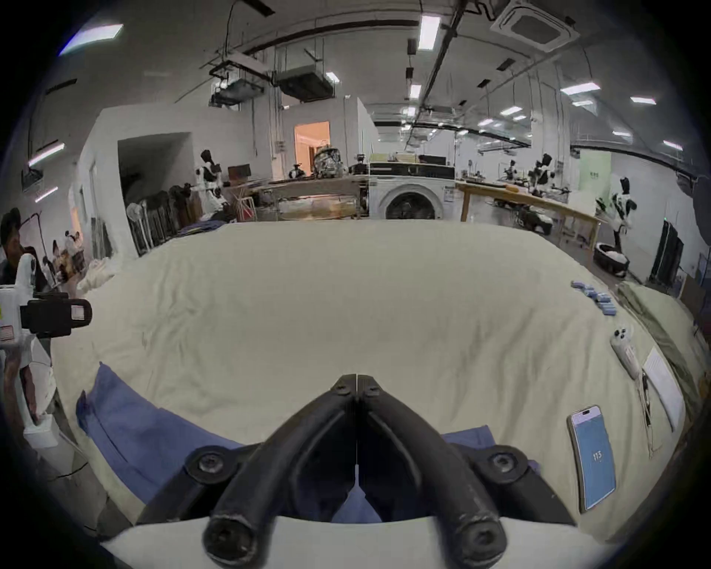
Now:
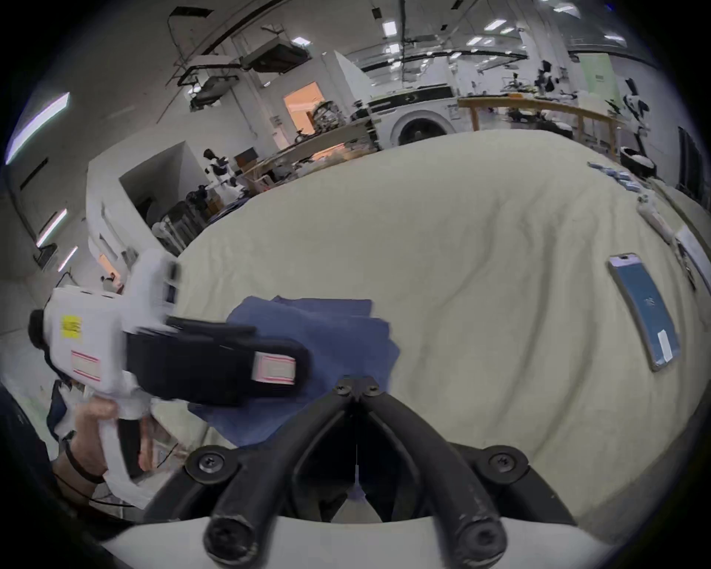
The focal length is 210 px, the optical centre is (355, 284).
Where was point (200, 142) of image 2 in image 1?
[203, 139]
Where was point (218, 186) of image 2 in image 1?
[203, 191]
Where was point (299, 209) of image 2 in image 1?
[268, 270]
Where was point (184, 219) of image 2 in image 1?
[160, 210]
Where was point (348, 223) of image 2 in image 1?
[316, 318]
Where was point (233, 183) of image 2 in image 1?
[218, 194]
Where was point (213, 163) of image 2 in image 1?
[207, 167]
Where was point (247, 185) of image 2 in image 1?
[229, 201]
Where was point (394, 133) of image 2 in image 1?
[385, 199]
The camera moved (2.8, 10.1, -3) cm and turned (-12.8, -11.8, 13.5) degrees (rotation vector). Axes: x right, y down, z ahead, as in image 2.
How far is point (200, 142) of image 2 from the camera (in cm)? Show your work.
Same point in image 1: (203, 139)
Lens distortion: too large to triangulate
Depth by eye ≈ 336.4 cm
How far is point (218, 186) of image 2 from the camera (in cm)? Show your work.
Same point in image 1: (203, 191)
Lens distortion: too large to triangulate
Depth by eye ≈ 312.5 cm
